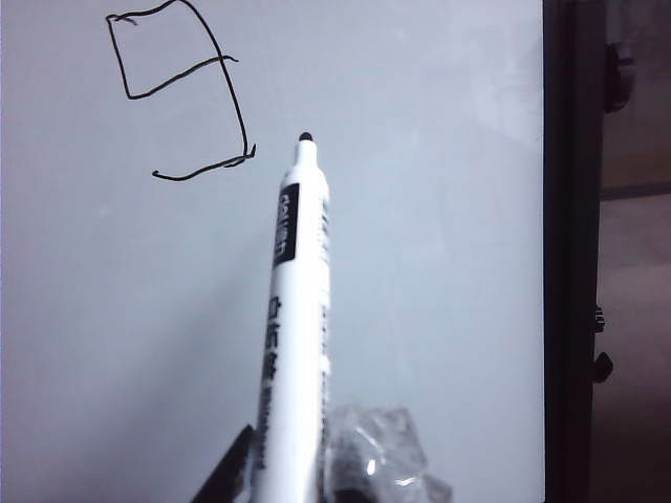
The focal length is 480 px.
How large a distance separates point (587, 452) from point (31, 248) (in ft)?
1.780

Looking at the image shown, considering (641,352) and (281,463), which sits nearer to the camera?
(281,463)

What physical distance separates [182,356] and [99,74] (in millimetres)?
259

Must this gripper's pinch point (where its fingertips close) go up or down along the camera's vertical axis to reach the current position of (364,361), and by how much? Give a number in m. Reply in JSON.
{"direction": "down", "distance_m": 0.068}

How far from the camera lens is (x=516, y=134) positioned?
1.178 ft

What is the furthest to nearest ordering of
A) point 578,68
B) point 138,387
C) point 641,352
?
1. point 641,352
2. point 138,387
3. point 578,68

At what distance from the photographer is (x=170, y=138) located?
0.379m

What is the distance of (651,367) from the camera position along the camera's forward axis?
1.621 m

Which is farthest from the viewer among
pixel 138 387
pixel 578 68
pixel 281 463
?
pixel 138 387

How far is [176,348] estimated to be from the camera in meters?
0.461

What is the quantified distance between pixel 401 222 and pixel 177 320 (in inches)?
8.97

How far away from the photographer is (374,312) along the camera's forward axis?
0.429 metres

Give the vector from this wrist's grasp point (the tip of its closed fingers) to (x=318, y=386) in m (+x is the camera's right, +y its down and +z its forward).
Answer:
(0.004, -0.009, 0.002)

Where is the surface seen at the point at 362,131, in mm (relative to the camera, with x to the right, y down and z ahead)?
(16, -91, 367)

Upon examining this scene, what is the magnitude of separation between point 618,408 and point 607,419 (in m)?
0.068

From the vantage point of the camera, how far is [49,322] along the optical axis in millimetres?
457

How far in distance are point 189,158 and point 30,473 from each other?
438 millimetres

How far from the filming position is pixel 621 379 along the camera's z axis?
62.81 inches

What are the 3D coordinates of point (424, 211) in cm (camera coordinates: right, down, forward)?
(6.7, -3.2, 38.8)

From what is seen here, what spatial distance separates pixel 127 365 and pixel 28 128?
233 millimetres

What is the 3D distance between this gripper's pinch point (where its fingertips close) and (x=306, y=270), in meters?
0.037

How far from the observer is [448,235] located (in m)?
0.395

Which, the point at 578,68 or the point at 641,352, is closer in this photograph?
the point at 578,68

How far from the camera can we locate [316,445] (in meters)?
0.086

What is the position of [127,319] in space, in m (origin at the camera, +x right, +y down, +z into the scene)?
(-0.202, 0.065, 0.451)

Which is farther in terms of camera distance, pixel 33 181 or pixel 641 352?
pixel 641 352

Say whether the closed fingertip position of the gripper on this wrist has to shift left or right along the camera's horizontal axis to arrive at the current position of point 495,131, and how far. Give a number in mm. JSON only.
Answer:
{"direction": "right", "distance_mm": 124}
